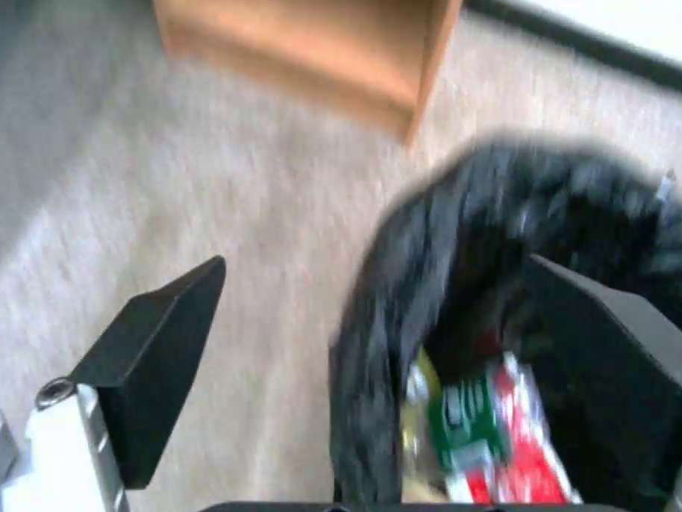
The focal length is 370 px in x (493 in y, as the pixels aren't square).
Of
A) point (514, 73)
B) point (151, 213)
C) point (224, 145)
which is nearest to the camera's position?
point (151, 213)

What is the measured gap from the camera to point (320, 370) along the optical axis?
411 millimetres

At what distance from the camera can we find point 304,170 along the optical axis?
19.92 inches

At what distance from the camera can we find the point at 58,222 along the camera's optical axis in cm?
42.0

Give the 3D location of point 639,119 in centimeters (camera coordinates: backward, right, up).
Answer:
(-67.4, 55.6, 19.1)

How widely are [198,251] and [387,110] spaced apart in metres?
0.314

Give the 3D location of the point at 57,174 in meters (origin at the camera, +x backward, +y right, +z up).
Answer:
(-0.441, -0.346, 0.075)

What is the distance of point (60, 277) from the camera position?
0.398 meters

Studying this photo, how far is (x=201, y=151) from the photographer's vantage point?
1.607 feet

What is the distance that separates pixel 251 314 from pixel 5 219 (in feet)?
0.944

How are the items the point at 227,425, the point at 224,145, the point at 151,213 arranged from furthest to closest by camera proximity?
the point at 224,145 → the point at 151,213 → the point at 227,425

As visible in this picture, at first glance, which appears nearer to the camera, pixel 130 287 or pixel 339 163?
pixel 130 287

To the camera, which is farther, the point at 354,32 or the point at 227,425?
the point at 354,32

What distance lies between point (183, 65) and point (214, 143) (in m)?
0.122

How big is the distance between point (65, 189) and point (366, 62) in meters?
0.404

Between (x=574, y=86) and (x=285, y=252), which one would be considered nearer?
(x=285, y=252)

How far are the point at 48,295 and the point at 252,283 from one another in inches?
8.45

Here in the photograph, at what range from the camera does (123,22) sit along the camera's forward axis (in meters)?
0.549

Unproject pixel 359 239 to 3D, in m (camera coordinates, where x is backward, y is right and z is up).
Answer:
(-0.481, 0.024, 0.016)

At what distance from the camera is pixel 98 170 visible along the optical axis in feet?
1.485

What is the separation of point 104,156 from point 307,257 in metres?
0.275

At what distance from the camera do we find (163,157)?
475mm

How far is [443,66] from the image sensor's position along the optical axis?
2.101 feet
